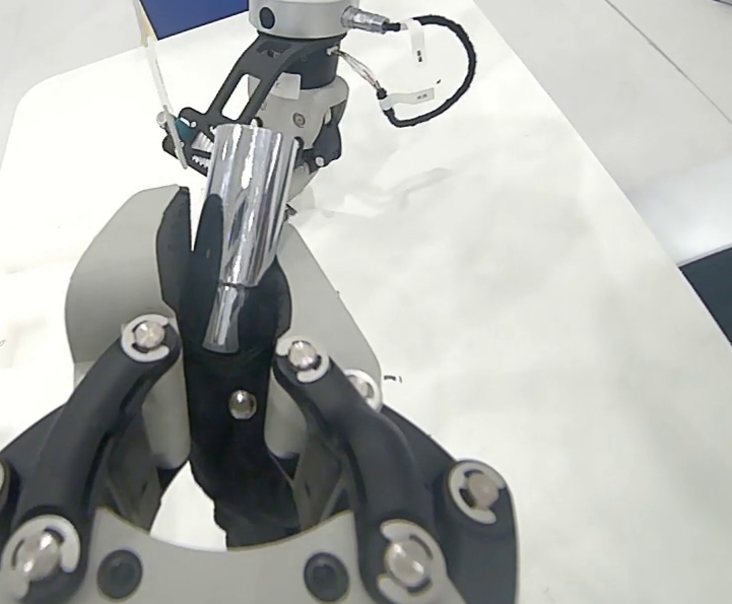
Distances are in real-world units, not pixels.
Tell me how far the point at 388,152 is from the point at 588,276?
189 mm

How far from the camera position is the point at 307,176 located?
0.397 metres

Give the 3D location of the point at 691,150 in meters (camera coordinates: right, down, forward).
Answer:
(0.702, -0.333, 1.210)

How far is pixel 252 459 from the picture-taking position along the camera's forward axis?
115 millimetres

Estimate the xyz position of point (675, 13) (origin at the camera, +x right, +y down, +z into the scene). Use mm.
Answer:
(830, -769, 1413)

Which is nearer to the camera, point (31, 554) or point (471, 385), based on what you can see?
point (31, 554)

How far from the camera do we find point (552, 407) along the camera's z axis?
1.171ft

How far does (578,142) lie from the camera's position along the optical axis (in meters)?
0.451

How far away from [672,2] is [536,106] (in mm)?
1340

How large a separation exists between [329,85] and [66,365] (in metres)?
0.292

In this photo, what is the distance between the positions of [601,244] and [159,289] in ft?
1.261

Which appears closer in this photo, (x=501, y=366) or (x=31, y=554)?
(x=31, y=554)

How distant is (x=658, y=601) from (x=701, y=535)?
0.044 m

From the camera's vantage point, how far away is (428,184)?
0.443 metres

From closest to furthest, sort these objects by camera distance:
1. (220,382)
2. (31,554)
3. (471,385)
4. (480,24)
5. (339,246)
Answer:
(31,554) < (220,382) < (471,385) < (339,246) < (480,24)

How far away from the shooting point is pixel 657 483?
335mm

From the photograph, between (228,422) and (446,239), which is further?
(446,239)

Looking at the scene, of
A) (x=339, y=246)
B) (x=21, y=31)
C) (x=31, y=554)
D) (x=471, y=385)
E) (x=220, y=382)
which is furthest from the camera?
(x=21, y=31)

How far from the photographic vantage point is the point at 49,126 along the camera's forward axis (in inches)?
20.71

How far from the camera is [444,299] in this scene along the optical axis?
394mm

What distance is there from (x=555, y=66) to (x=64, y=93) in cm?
125.8

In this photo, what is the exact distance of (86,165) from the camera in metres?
0.487

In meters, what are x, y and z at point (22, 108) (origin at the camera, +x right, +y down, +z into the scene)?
(-0.462, -0.263, 0.549)
